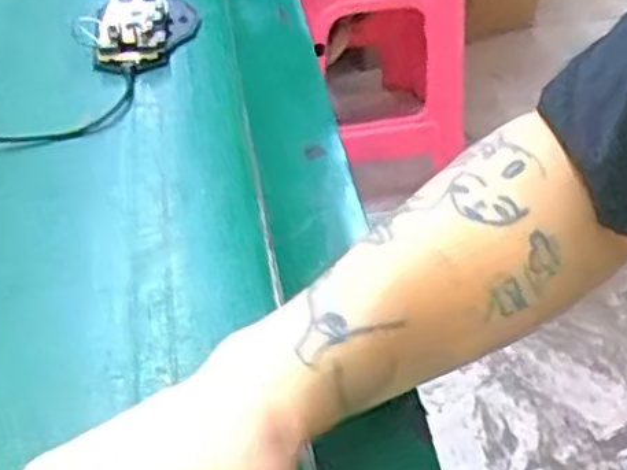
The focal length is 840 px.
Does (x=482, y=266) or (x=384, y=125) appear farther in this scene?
(x=384, y=125)

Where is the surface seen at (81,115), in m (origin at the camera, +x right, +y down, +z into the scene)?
(-0.147, -0.076, 0.527)

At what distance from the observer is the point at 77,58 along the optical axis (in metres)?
0.578

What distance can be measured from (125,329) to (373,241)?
0.440 ft

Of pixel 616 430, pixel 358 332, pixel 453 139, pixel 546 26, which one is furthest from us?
pixel 546 26

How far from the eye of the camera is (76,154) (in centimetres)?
50.7

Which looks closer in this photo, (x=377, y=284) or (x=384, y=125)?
(x=377, y=284)

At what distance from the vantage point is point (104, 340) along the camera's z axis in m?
0.398

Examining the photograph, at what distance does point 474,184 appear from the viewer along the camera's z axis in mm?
359

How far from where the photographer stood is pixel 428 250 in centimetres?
33.6

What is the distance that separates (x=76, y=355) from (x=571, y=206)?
0.767 ft

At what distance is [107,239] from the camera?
0.449 meters

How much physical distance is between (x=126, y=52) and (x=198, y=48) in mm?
52

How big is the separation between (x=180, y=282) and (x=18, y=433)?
0.110 meters

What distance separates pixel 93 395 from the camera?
0.376m

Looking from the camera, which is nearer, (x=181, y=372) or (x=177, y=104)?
(x=181, y=372)

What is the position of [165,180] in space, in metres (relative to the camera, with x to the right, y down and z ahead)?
(-0.086, -0.032, 0.486)

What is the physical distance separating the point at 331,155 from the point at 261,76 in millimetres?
109

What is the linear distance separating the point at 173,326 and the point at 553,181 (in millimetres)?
188

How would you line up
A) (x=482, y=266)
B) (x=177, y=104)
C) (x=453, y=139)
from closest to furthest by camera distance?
1. (x=482, y=266)
2. (x=177, y=104)
3. (x=453, y=139)

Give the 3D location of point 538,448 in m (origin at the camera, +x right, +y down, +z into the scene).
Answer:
(0.324, 0.309, 1.217)

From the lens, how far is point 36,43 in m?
0.587

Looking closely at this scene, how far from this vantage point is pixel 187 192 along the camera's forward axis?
480 millimetres
